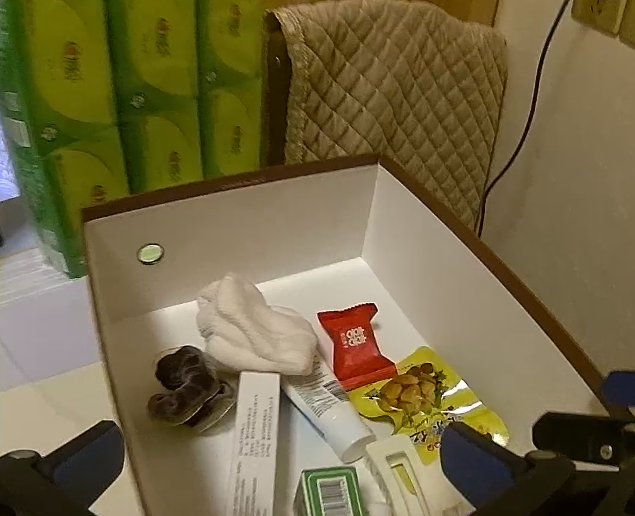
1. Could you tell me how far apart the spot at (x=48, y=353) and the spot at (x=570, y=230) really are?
About 736 mm.
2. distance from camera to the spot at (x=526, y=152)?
About 751 mm.
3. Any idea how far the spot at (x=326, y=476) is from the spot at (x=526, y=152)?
About 681 mm.
